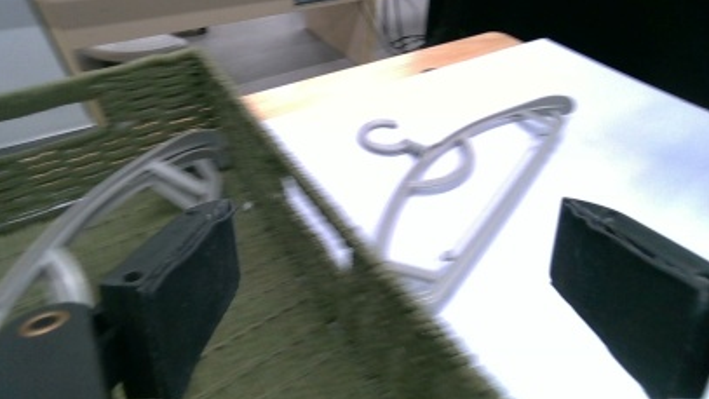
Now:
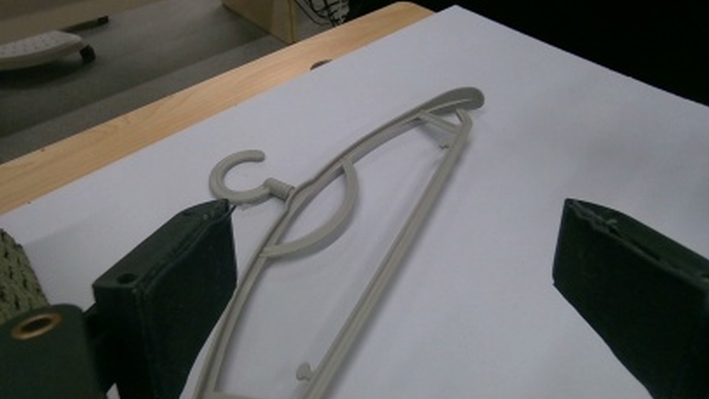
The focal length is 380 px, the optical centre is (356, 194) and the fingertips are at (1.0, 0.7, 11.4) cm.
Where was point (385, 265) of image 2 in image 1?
[500, 205]
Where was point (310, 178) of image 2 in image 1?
[438, 142]
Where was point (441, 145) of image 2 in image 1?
[540, 134]
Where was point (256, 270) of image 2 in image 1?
[402, 195]
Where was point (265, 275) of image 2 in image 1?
[408, 199]
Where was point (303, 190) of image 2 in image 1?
[433, 150]
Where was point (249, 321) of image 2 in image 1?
[398, 224]
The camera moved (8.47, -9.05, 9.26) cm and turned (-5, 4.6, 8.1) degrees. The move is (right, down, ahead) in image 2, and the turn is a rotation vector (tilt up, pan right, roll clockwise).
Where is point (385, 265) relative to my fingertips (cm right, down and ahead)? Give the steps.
In image 1: (500, 205)
Lens distortion: small
Without the rotation = (500, 205) rotated by (5, -4.6, -8.1) degrees = (464, 154)
Shift in y = 154 - 265 = -111 px
Pixels from centre = 154 - 194 = -40 px
Depth = (focal length · move down - pixels from centre · move ahead) / shift = (380 · (-9.05) - (-40) · 9.26) / (-111) = (-3439 - (-370.4)) / (-111) = -3068.6 / (-111) = 27.6 cm
Right of the camera = (x - centre x) · depth / focal length = (385 - 356) · 27.6 / 380 = 2.1 cm
Down from the camera = (y - centre y) · depth / focal length = (265 - 194) · 27.6 / 380 = 5.2 cm
From the fingertips = (right, down, depth) - fingertips = (2.1, 5.2, 27.6) - (1.0, 0.7, 11.4) = (1.1, 4.5, 16.2) cm
Between the fingers? no
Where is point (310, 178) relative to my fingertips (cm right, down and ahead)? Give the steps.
In image 1: (438, 142)
Lens distortion: small
Without the rotation = (438, 142) rotated by (5, -4.6, -8.1) degrees = (397, 100)
Shift in x = 397 - 310 = 87 px
Pixels from centre = 397 - 356 = 41 px
Depth = (focal length · move right - pixels from centre · move ahead) / shift = (380 · 8.47 - 41 · 9.26) / 87 = (3218.6 - 379.66) / 87 = 2838.94 / 87 = 32.6 cm
Right of the camera = (x - centre x) · depth / focal length = (310 - 356) · 32.6 / 380 = -3.9 cm
Down from the camera = (y - centre y) · depth / focal length = (178 - 194) · 32.6 / 380 = -1.4 cm
From the fingertips = (right, down, depth) - fingertips = (-3.9, -1.4, 32.6) - (1.0, 0.7, 11.4) = (-4.9, -2.1, 21.2) cm
Between the fingers? no
